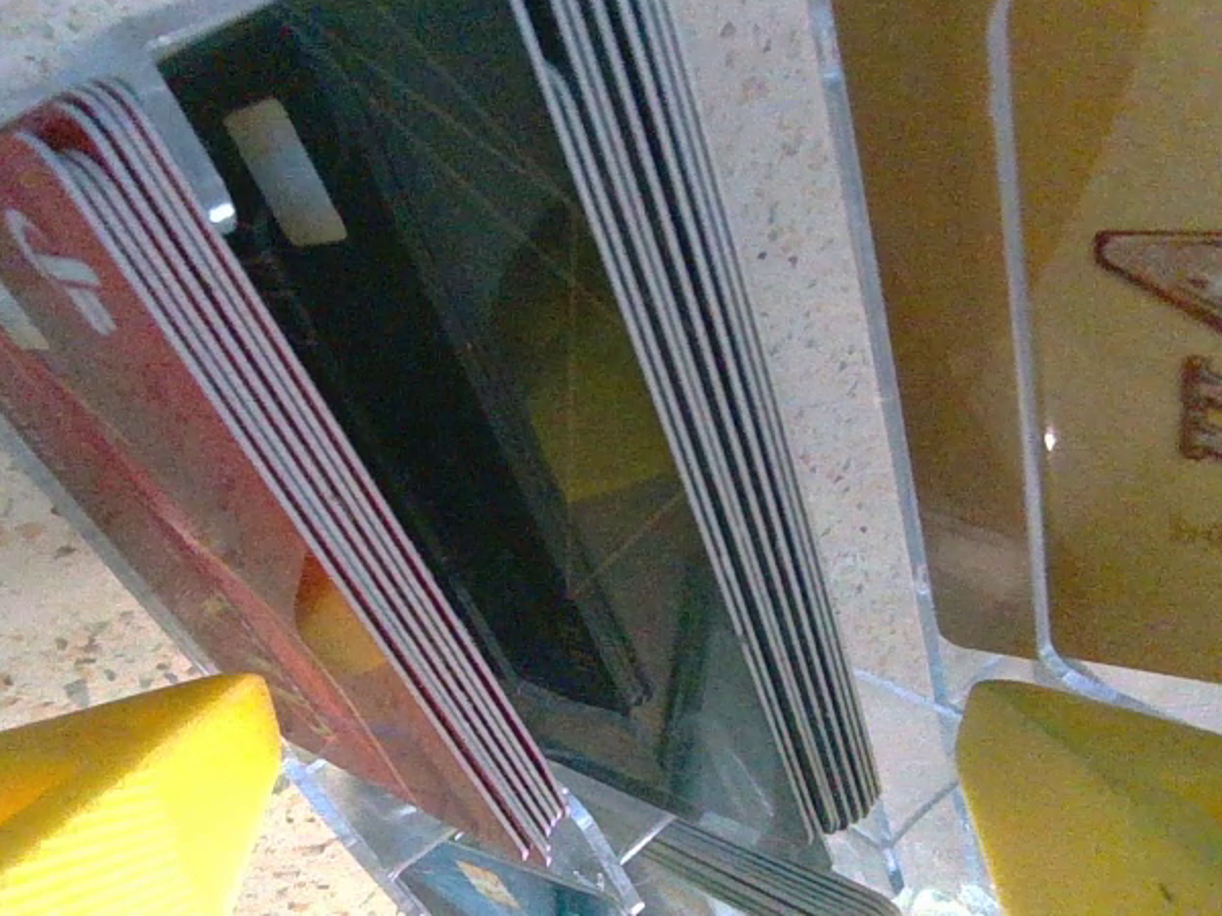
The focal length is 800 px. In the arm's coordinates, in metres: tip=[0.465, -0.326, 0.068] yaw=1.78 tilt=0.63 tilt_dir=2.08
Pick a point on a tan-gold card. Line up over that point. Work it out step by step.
Tan-gold card: pixel (1145, 243)
Where the gripper would land: (440, 555)
Gap right in the image ≈ 0.026 m
Gap up in the image ≈ 0.056 m
Image right, in the arm's axes = (cos(yaw), sin(yaw)) = (cos(1.78), sin(1.78)) = (-0.208, 0.978)
Image up, in the arm's axes = (-sin(yaw), cos(yaw)) = (-0.978, -0.208)
Move = gap right · image right + gap up · image up = 0.026 · (-0.208, 0.978) + 0.056 · (-0.978, -0.208) = (-0.060, 0.014) m
New position = tip + move = (0.465, -0.326) + (-0.060, 0.014) = (0.405, -0.312) m
Distance to move = √((-0.060)² + 0.014²) = 0.062 m
Lined up before moving (within 0.02 m)? 0.062 ≥ 0.02, so no
